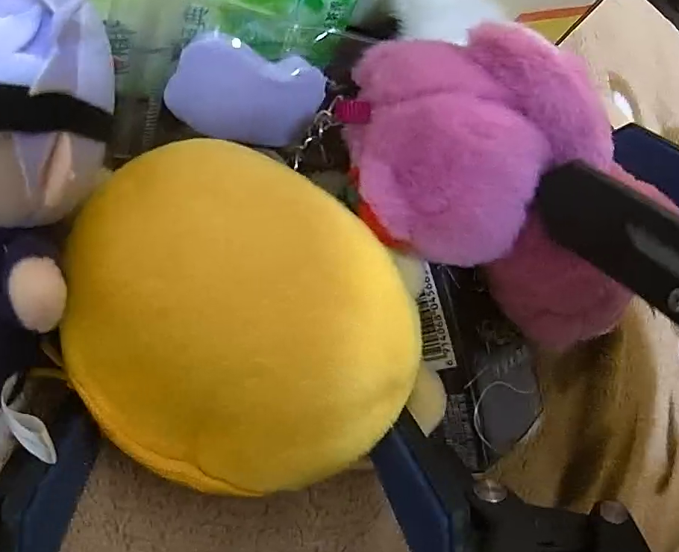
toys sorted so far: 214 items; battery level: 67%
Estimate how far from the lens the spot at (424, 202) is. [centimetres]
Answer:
9.4 cm
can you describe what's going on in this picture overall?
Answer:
it's a close-up of a cluttered pile of soft toys and packaging on tan fabric. there's a round yellow plush in the middle, fuzzy pink ones at the upper right and part of a lavender-haired doll on the left. dark gripper parts show at the bottom and on the right.
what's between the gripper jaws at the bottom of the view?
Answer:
a round yellow plush
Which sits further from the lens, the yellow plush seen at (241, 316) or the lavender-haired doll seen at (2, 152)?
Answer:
the yellow plush
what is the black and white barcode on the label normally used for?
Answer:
it's scanned to identify a product, like at a store checkout.
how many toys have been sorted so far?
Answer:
214 items
